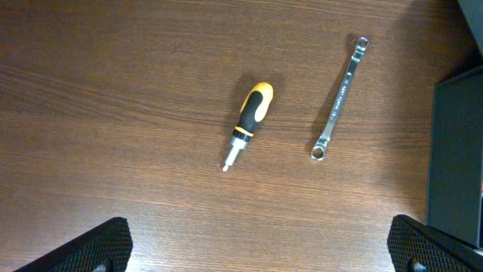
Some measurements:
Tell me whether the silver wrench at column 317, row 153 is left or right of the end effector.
Right.
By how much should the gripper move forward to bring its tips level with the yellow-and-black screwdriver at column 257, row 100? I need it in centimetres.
23.9 cm.
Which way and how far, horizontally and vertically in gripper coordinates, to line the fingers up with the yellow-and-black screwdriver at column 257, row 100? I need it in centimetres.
0.4 cm left, 3.5 cm down.
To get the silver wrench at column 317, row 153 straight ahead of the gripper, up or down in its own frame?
Down.
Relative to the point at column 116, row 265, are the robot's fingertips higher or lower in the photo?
Higher.
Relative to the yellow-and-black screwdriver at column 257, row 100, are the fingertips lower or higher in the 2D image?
Lower.
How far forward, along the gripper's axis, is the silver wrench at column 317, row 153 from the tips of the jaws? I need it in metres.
0.233 m.
